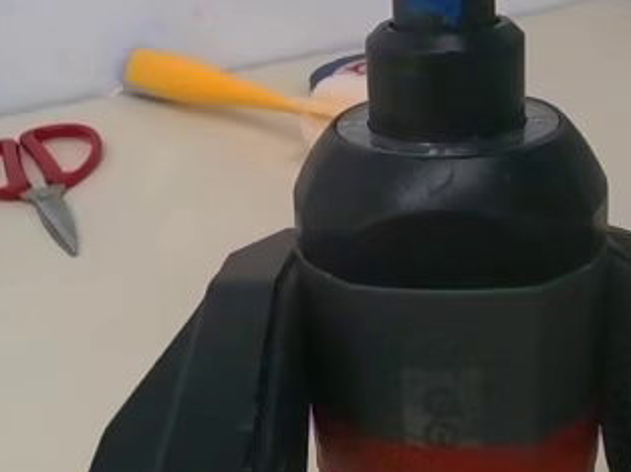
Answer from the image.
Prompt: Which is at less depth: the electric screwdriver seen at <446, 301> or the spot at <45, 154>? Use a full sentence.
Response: Between the electric screwdriver seen at <446, 301> and the spot at <45, 154>, the one that comes first in depth is the electric screwdriver seen at <446, 301>.

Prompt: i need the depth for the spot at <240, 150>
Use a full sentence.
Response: The spot at <240, 150> lies at roughly 50.5 cm from the camera.

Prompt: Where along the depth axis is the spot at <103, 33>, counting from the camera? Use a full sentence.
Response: The z-distance from the camera to the spot at <103, 33> is 60.0 cm.

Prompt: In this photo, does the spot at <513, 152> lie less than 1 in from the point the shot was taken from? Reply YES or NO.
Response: NO

